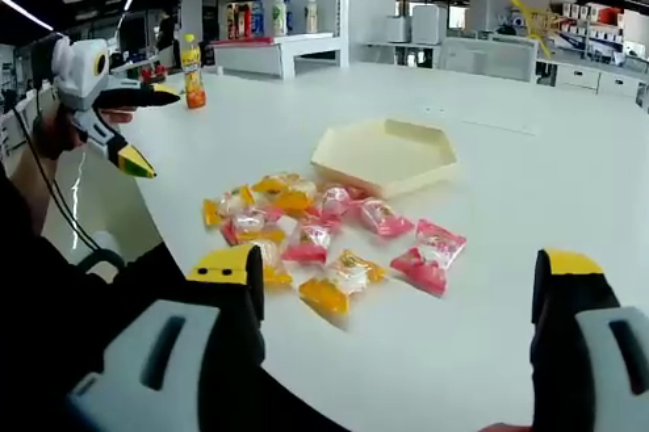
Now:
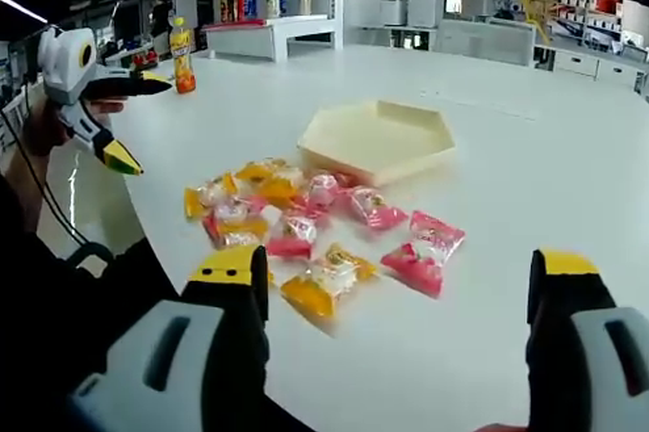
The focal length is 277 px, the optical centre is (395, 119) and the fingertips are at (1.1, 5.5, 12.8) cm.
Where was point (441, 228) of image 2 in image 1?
[445, 234]
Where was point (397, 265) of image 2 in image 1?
[405, 268]
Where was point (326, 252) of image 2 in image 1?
[340, 257]
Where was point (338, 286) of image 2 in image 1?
[351, 287]
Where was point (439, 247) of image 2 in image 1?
[443, 251]
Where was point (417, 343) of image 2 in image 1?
[423, 337]
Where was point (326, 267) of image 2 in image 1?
[340, 270]
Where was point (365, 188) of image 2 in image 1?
[375, 199]
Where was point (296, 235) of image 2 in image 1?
[312, 242]
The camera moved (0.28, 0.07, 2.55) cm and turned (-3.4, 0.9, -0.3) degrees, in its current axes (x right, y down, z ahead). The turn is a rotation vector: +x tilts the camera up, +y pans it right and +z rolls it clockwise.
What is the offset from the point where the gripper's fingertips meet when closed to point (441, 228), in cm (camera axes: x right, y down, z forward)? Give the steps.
Same point in image 1: (445, 234)
Lens distortion: too large to triangulate
Estimated depth ≈ 23.2 cm
Right of the camera ≈ 4.1 cm
Down from the camera ≈ 9.8 cm
Offset = (right, down, depth) - fingertips = (4.1, 9.8, 23.2) - (1.1, 5.5, 12.8) = (3.0, 4.3, 10.4) cm
Between the fingers? no
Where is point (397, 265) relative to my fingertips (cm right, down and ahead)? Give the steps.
Same point in image 1: (405, 268)
Lens distortion: too large to triangulate
Estimated depth ≈ 19.4 cm
Right of the camera ≈ 0.1 cm
Down from the camera ≈ 11.4 cm
Offset = (right, down, depth) - fingertips = (0.1, 11.4, 19.4) - (1.1, 5.5, 12.8) = (-1.0, 5.9, 6.6) cm
Between the fingers? no
